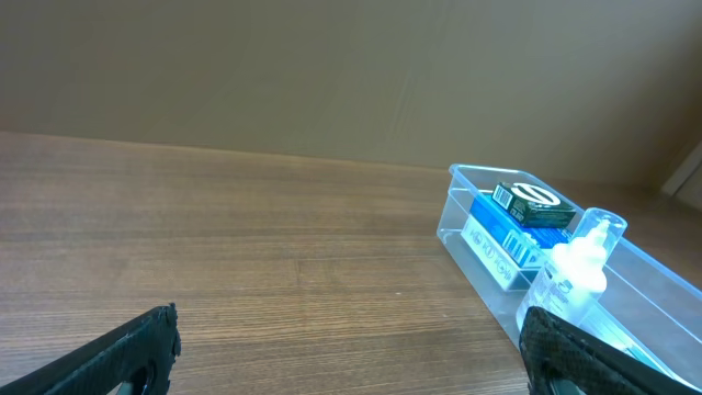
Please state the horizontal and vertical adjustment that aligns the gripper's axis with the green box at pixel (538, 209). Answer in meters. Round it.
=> Right 0.20 m, then down 0.11 m.
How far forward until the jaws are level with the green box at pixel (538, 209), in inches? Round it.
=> About 11 in.
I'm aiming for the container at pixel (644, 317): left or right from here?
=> Right.
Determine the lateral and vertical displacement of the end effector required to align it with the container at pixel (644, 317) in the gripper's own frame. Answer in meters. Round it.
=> Right 0.28 m, then down 0.18 m.
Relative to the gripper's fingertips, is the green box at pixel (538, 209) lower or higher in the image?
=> Higher.
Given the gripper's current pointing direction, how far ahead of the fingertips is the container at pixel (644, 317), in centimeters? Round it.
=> About 18 cm.
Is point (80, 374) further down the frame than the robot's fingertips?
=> Yes.
